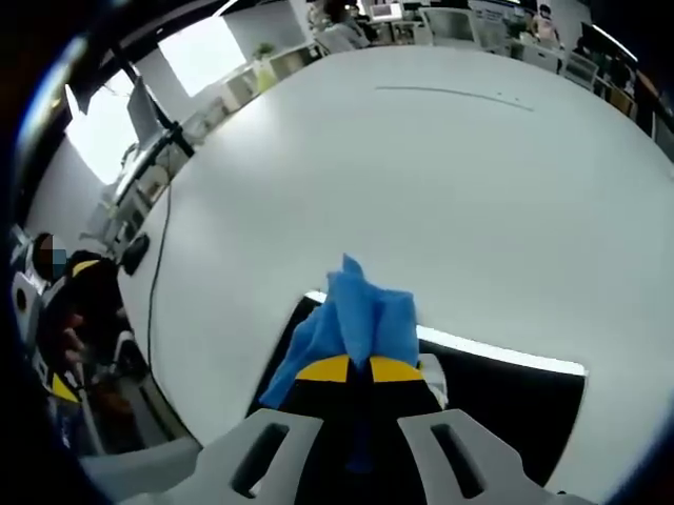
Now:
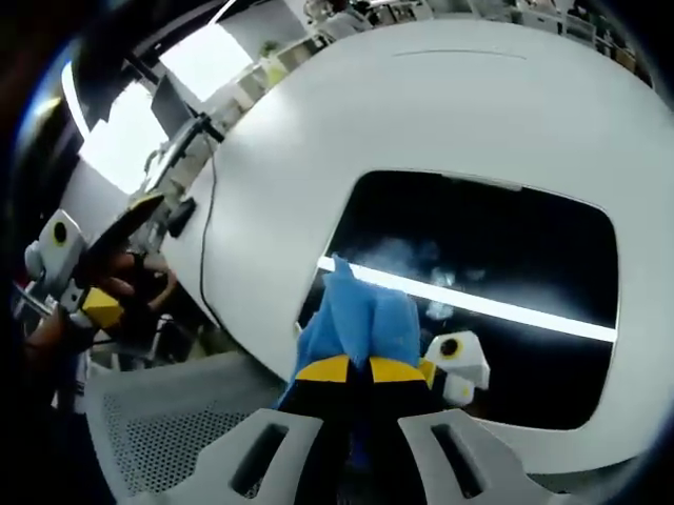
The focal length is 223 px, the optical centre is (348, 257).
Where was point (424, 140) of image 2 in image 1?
[389, 245]
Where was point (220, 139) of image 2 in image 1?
[189, 154]
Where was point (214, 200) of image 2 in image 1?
[164, 246]
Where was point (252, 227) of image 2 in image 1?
[192, 309]
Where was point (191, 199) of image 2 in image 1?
[145, 235]
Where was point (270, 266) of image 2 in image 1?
[208, 367]
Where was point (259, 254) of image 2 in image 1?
[199, 347]
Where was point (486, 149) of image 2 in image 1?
[465, 273]
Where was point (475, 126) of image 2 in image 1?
[460, 228]
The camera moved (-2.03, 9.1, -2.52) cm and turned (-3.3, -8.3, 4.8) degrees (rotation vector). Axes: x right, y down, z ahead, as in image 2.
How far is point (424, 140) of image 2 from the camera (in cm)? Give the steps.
Same point in image 1: (389, 245)
Lens distortion: too large to triangulate
Depth ≈ 18.4 cm
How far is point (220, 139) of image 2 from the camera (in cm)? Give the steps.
Same point in image 1: (189, 154)
Lens distortion: too large to triangulate
Depth ≈ 71.8 cm
